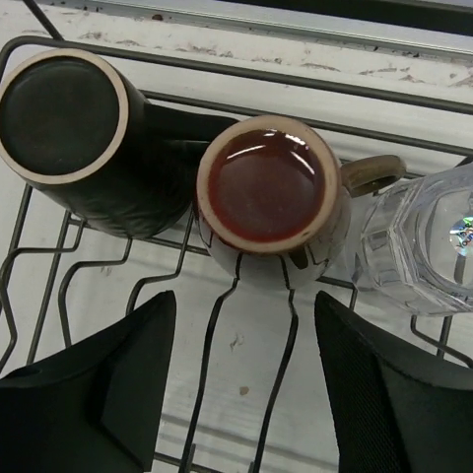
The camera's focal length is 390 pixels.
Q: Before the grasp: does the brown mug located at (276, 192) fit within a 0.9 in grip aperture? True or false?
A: False.
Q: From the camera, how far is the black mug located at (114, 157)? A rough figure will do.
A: Roughly 5 in.
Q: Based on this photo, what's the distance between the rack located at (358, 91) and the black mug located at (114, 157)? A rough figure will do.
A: Approximately 5 in.
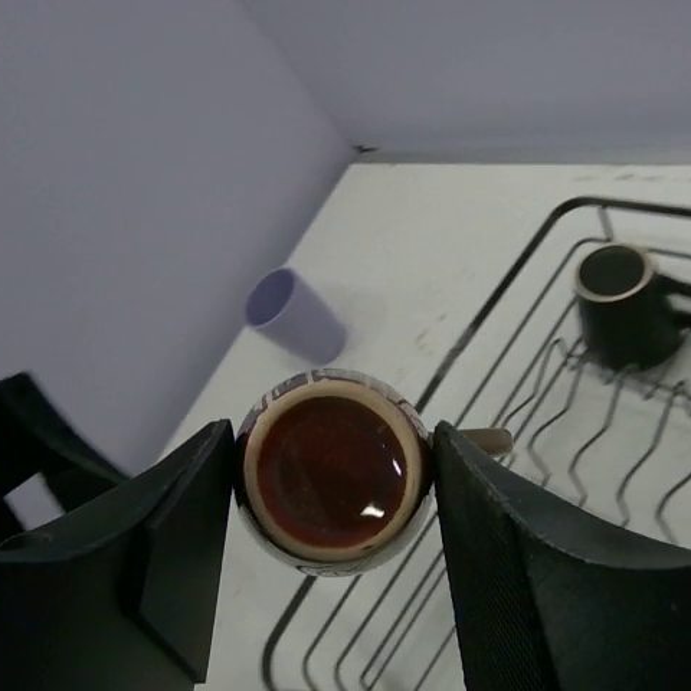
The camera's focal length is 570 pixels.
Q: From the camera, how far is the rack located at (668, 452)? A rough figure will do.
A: Roughly 15 in.
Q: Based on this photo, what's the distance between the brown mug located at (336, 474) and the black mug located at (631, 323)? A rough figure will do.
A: Approximately 13 in.
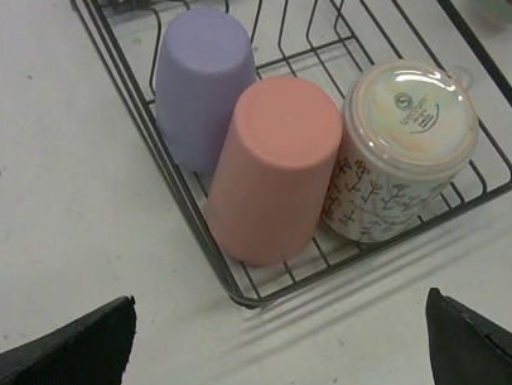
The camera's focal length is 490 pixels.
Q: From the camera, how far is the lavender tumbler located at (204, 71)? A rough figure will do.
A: Roughly 12 in.
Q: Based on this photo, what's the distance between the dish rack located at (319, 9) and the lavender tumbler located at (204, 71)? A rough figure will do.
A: Approximately 10 in.
